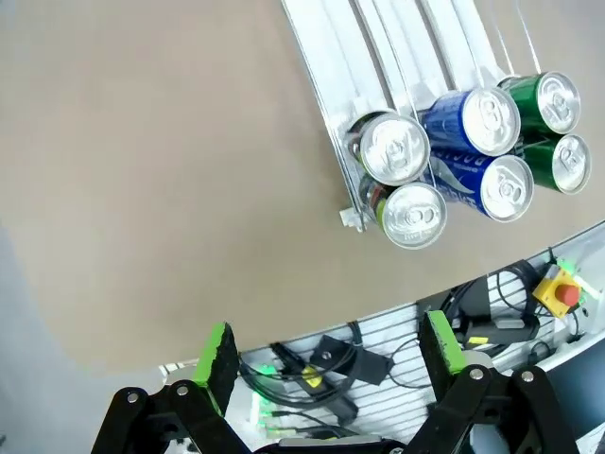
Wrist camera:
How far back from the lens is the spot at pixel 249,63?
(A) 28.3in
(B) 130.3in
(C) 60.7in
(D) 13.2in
D
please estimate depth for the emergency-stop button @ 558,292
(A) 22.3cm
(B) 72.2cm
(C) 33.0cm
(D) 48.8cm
D
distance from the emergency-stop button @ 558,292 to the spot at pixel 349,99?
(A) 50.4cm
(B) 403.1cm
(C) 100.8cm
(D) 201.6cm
A
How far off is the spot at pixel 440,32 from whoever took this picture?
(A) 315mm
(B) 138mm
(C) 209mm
A
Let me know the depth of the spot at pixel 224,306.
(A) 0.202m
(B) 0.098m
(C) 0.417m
C
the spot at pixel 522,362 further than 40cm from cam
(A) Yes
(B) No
A
